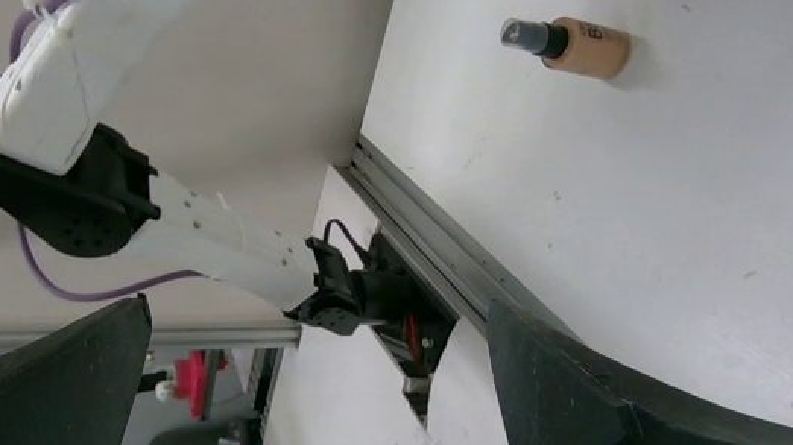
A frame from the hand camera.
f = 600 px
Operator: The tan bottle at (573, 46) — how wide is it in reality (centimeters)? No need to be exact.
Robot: 3 centimeters
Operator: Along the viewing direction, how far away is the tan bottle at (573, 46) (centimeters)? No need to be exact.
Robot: 41 centimeters
